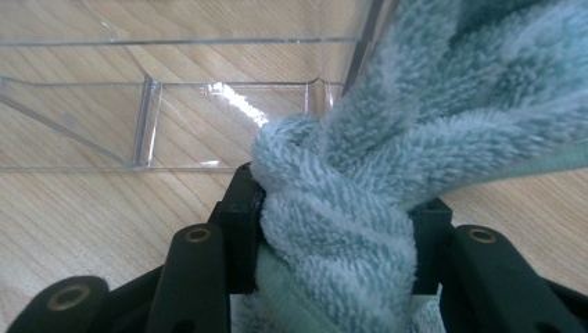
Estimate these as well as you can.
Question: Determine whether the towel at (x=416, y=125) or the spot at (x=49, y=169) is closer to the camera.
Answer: the towel at (x=416, y=125)

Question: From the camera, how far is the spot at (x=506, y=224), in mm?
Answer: 121mm

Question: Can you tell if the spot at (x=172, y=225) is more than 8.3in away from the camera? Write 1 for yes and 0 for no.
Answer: 0

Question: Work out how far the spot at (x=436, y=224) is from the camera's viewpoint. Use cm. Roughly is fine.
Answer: 7cm

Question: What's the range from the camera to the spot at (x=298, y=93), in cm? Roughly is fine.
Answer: 14cm

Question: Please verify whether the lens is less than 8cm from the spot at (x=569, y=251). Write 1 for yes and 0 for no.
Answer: 0

